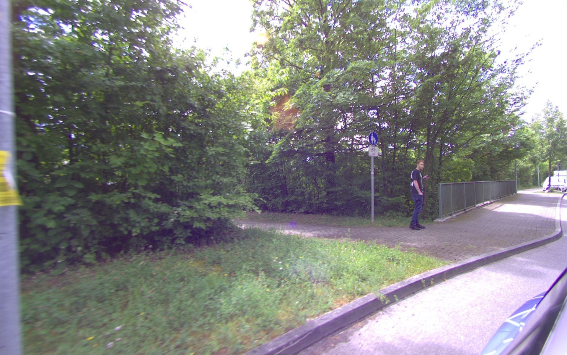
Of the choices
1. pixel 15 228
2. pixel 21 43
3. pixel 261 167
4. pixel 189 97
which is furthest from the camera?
pixel 261 167

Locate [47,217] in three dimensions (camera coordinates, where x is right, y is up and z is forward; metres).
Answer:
(-2.66, -0.48, 3.35)

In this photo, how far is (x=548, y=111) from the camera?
92.8 feet

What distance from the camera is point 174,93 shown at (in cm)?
466

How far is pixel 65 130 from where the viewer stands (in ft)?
12.4

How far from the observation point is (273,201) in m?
13.0

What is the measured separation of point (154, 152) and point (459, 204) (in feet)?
35.3

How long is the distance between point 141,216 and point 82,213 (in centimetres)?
76

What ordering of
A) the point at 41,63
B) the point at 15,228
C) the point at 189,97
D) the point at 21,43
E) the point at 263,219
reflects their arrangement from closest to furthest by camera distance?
the point at 21,43 → the point at 41,63 → the point at 15,228 → the point at 189,97 → the point at 263,219

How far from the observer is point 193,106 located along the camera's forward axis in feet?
16.5

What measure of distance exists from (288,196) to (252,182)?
181 centimetres

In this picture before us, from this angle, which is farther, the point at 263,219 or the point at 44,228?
the point at 263,219

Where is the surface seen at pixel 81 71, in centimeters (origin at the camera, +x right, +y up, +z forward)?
(-223, 110, 328)

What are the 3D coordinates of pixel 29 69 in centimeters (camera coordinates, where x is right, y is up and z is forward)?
(-265, 106, 310)

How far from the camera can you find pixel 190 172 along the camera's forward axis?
5.03 metres

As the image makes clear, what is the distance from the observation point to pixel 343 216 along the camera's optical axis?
10.5 meters

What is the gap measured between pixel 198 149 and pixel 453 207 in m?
9.17

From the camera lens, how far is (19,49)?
1.70 m

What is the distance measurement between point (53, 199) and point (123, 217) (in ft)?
2.98

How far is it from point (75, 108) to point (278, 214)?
911 centimetres

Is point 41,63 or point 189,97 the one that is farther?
point 189,97

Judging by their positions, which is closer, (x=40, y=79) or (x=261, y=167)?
(x=40, y=79)

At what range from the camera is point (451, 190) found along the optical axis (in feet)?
33.0
